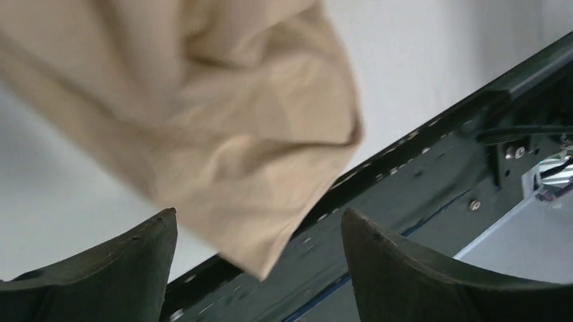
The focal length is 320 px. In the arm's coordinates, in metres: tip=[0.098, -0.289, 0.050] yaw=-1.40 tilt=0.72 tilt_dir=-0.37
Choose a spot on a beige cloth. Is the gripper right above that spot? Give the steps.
Beige cloth: at (228, 118)
Spot straight below the gripper: (227, 191)
Error right in the picture ≈ 0.000 m
Error up in the picture ≈ 0.043 m
Picture right, in the arm's axes = (cos(yaw), sin(yaw)) = (cos(-1.40), sin(-1.40)) = (0.170, -0.985)
Picture up, in the arm's axes = (-sin(yaw), cos(yaw)) = (0.985, 0.170)
Move = error right · picture right + error up · picture up = 0.000 · (0.170, -0.985) + 0.043 · (0.985, 0.170) = (0.042, 0.007) m
New position = tip + move = (0.098, -0.289) + (0.042, 0.007) = (0.140, -0.282) m
Distance to move = √(0.042² + 0.007²) = 0.043 m
Lined up (within 0.02 m)? 0.043 ≥ 0.02, so no
